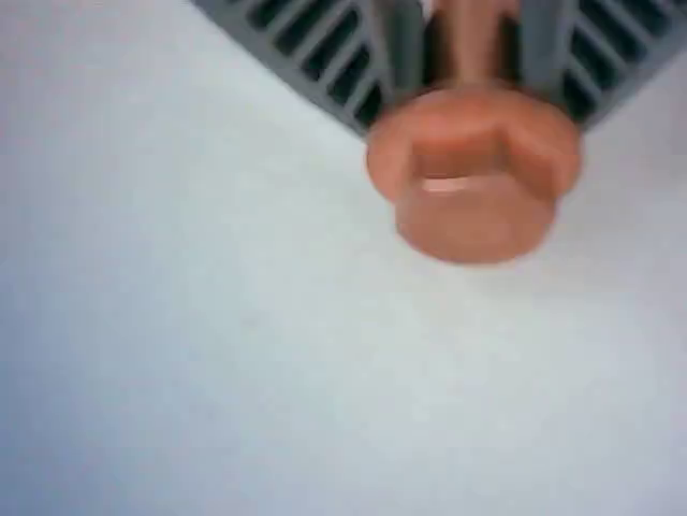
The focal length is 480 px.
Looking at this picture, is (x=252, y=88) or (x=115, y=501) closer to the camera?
(x=252, y=88)

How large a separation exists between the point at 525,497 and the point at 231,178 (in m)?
0.15

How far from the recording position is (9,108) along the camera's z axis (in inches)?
5.49

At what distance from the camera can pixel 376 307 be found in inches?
6.09

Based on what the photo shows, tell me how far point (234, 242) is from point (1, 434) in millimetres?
124

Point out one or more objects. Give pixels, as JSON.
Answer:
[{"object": "copper bolt", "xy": [472, 177]}]

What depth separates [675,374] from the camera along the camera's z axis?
0.514 feet

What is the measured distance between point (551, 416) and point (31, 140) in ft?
0.61

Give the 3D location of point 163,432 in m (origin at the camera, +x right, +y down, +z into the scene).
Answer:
(-0.065, 0.063, 0.177)

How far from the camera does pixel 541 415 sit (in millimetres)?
165

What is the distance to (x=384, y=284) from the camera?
0.15 metres

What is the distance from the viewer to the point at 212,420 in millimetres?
174

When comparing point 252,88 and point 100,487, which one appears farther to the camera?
point 100,487

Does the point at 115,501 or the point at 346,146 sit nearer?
the point at 346,146

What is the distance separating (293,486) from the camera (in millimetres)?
182

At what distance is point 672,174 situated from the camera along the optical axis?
135 millimetres

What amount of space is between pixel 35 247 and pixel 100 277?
2.2cm

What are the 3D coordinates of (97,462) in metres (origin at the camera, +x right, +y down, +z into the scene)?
(-0.093, 0.077, 0.184)
